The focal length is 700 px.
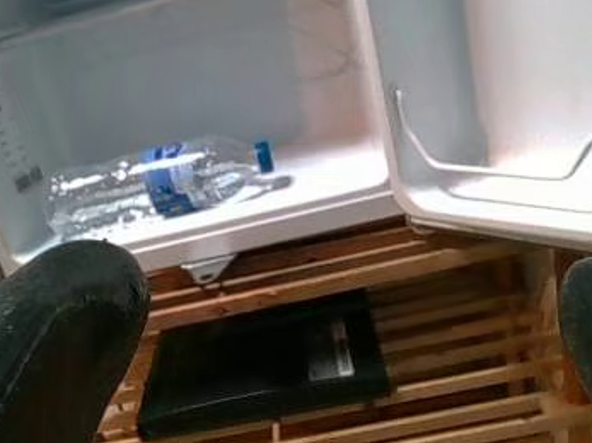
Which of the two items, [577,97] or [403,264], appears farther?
[403,264]

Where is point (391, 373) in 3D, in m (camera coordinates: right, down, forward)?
(0.096, 0.154, 0.703)

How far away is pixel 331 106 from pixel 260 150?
16.0 cm

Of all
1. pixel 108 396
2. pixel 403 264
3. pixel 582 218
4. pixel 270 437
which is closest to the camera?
pixel 108 396

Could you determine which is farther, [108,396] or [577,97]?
[577,97]

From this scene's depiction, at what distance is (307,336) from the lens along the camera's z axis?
2.380 ft

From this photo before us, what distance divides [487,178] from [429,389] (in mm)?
309

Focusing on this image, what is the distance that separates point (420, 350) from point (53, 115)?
0.46 metres

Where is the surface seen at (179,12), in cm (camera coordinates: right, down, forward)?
(-11.5, -20.6, 68.4)

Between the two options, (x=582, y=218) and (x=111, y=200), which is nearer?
(x=582, y=218)

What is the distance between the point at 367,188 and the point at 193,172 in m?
0.15

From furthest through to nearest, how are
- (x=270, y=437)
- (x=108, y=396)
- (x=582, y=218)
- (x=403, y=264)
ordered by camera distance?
(x=270, y=437) > (x=403, y=264) > (x=582, y=218) > (x=108, y=396)

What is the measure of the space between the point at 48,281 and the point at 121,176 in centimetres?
53.9

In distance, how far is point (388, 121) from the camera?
0.43 meters

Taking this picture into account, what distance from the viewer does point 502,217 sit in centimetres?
41.1

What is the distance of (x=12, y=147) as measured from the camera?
0.63 meters

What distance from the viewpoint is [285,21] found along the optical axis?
698 mm

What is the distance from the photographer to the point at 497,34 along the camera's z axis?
0.43 meters

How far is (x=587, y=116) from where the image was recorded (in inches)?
16.09

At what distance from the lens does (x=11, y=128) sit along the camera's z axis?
63.6 centimetres

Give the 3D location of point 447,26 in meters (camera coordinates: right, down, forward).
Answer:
(0.096, -0.123, 0.438)

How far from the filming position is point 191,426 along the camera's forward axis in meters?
0.68

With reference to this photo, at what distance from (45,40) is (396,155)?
1.375 feet
